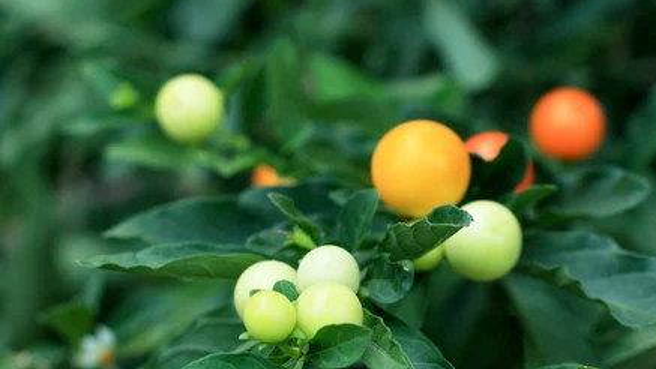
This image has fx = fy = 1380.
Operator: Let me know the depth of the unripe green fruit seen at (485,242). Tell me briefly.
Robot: 0.219 meters or so.
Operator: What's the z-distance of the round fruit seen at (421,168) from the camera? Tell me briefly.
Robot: 0.221 meters.
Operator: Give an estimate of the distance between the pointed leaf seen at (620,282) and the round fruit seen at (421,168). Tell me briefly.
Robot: 0.038 meters or so.
